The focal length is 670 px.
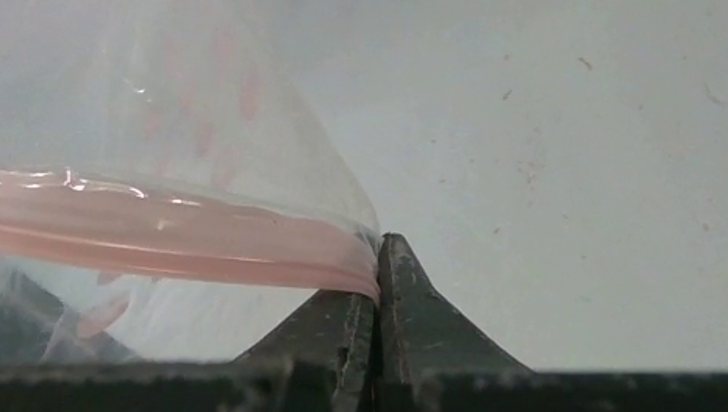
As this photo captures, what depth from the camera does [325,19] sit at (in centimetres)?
35.6

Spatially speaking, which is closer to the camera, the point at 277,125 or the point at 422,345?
the point at 422,345

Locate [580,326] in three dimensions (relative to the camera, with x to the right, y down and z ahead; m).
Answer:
(0.093, 0.052, 0.289)

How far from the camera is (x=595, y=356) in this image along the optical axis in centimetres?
28.6

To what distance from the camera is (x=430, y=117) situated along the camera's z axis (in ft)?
1.066

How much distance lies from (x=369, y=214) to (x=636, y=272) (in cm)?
13.1

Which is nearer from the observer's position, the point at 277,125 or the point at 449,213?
the point at 449,213

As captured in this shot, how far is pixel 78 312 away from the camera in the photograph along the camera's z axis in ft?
1.460

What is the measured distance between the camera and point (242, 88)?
37.2 centimetres

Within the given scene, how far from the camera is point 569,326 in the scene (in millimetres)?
291

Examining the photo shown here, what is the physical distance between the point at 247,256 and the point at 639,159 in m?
0.206

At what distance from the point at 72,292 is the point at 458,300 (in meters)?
0.272

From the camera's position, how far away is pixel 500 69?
1.009ft

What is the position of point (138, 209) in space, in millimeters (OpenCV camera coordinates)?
(-43, 1, 130)

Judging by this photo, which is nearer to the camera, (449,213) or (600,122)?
(600,122)

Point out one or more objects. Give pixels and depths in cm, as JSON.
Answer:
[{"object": "zipper", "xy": [121, 231], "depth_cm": 13.0}]

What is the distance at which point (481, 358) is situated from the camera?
0.264ft
